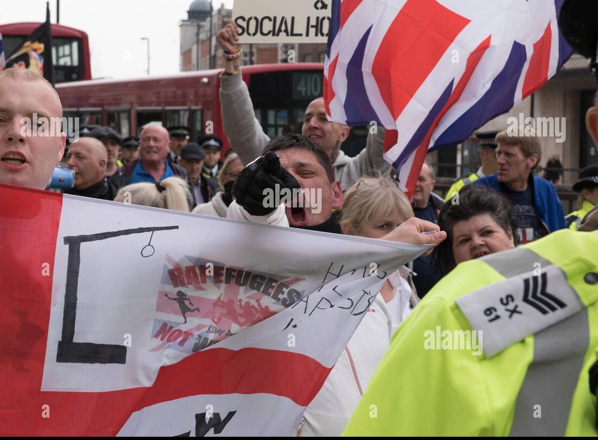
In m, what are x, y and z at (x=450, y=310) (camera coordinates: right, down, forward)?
(0.26, 0.15, 1.29)

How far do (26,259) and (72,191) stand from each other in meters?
3.58

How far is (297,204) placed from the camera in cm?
317

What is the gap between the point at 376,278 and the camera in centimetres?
266

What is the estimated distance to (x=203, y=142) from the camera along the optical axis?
11.1 meters

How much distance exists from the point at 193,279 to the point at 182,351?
243 mm

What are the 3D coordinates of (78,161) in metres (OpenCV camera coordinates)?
(-1.67, -0.44, 5.76)

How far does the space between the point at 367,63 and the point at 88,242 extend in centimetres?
201

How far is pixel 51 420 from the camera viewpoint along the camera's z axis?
2307mm

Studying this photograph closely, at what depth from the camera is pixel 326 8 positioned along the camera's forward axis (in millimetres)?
5491

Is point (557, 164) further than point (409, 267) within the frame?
Yes

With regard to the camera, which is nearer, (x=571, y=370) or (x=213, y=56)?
(x=571, y=370)

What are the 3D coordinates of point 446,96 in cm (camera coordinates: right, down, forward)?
(73, -61, 378)

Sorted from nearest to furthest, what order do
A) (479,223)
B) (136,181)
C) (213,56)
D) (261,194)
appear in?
1. (261,194)
2. (479,223)
3. (136,181)
4. (213,56)

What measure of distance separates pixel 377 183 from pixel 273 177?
1.30 meters

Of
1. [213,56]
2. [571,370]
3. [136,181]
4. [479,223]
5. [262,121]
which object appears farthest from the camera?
[213,56]

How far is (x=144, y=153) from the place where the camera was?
26.0 feet

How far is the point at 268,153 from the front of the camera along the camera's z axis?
2256 millimetres

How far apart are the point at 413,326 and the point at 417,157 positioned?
2.51 metres

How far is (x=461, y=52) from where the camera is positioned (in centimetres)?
381

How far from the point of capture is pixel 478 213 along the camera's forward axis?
3.50 m
